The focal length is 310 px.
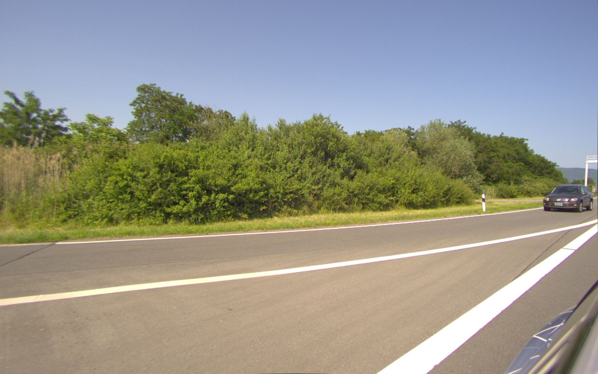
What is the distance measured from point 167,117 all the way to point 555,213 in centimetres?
4055

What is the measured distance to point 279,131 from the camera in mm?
21536

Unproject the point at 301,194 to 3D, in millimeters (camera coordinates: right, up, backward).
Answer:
(381, -588, -18149)

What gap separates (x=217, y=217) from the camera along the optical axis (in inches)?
557

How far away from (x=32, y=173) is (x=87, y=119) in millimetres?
12628

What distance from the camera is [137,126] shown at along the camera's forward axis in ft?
141

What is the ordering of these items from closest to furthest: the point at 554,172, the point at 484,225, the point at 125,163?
1. the point at 484,225
2. the point at 125,163
3. the point at 554,172

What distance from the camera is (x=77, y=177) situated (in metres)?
15.6

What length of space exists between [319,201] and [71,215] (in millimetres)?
12266

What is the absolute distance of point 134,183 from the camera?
12.7 metres

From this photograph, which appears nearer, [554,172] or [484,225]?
[484,225]

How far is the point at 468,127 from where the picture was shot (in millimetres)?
56583

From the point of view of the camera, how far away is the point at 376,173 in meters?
22.4

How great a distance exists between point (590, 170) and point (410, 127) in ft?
135

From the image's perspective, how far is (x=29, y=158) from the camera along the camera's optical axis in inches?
562

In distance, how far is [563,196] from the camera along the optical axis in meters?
18.9

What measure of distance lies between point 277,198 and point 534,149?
75.6 meters

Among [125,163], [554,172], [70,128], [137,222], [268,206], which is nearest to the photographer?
[137,222]

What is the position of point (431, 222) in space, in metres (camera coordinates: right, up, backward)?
(5.68, -1.57, -12.88)

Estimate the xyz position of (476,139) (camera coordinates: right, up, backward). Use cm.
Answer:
(3221, 748, -5489)

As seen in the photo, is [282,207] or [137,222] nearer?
[137,222]

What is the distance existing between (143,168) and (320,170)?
10586 mm

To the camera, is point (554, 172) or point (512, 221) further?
point (554, 172)
